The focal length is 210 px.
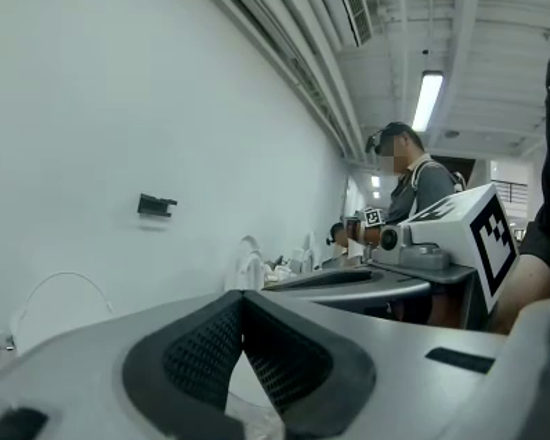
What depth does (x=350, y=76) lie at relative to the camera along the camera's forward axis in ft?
6.853

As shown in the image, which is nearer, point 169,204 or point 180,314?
point 180,314

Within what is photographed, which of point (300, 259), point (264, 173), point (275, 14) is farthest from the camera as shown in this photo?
point (300, 259)

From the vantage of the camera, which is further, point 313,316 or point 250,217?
point 250,217

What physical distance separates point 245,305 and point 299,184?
92.59 inches

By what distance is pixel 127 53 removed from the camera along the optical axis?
0.617 metres

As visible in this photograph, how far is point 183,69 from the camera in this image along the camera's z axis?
89.1 centimetres

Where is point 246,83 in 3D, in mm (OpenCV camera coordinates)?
(-187, -1017, 1352)

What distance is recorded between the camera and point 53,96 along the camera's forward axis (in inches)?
16.72

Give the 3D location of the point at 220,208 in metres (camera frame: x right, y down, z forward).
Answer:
(-0.363, -0.075, 1.361)

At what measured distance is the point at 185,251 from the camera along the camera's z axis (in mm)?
1175

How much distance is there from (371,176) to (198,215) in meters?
4.578

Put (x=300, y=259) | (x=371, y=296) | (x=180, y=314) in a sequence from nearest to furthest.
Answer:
(x=180, y=314), (x=371, y=296), (x=300, y=259)

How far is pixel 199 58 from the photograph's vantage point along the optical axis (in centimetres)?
95.8

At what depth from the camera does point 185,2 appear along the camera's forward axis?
2.470 feet

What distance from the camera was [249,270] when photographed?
131.0 cm

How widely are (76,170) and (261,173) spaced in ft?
4.336

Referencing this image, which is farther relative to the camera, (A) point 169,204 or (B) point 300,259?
(B) point 300,259

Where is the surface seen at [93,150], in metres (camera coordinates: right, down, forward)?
(-0.741, -0.271, 0.630)

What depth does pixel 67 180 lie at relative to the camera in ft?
1.858

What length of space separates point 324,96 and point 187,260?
2104 mm

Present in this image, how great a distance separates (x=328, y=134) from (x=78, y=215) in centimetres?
322.0

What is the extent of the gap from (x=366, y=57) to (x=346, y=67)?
277mm
